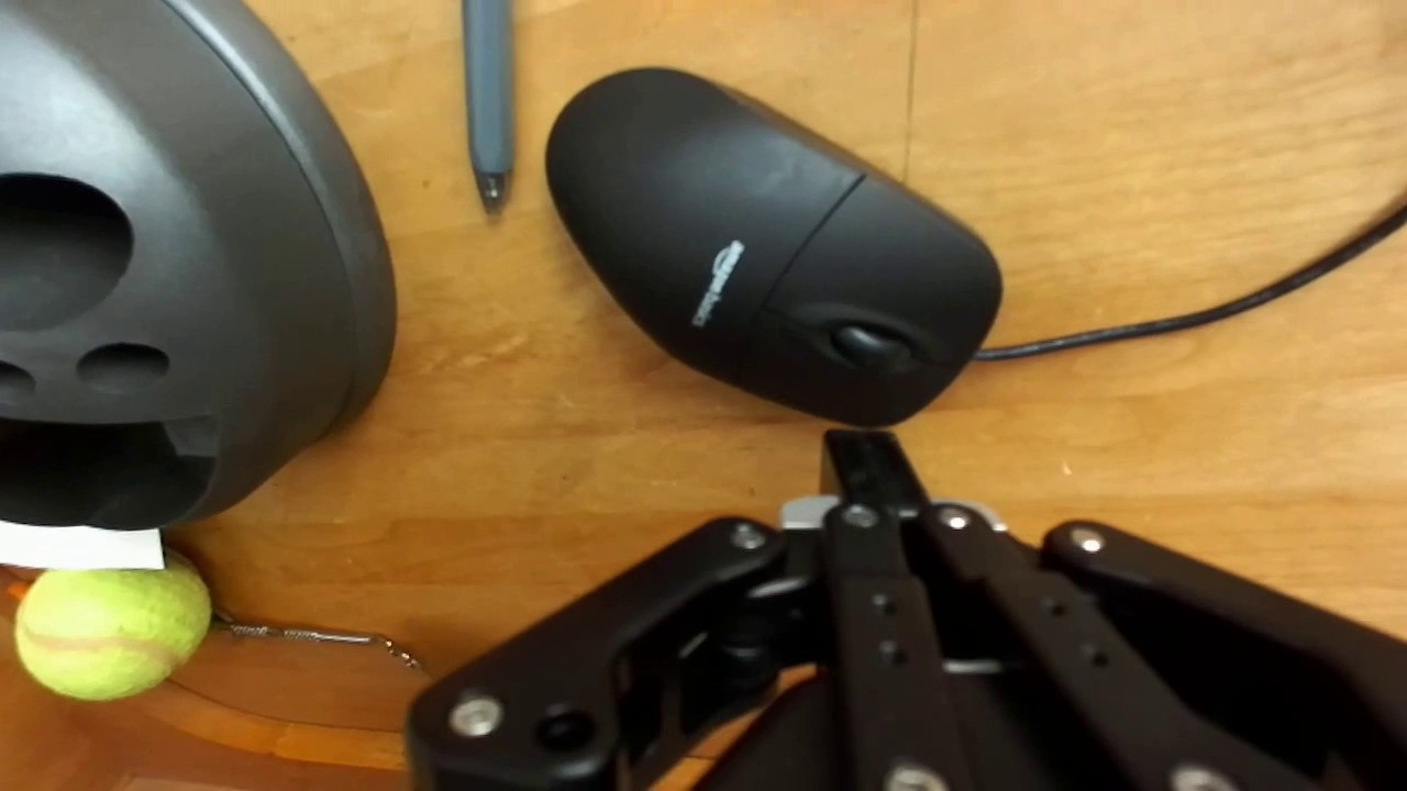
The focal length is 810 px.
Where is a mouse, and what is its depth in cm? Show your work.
Position in the image: (757, 242)
Edges: (550, 134), (962, 369)
Size in pixels = √((962 − 550)² + (369 − 134)²) = 474 px
Real size ≈ 10.4 cm
Distance = focal length × real size ÷ size in pixels = 810 × 10.4 ÷ 474 = 17.8 cm
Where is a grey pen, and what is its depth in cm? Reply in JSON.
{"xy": [488, 88], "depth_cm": 18.1}
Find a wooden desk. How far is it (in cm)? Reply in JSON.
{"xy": [1164, 463], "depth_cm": 19.7}
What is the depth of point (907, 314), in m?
0.167
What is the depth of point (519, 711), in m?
0.086
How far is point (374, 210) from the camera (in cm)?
21.7
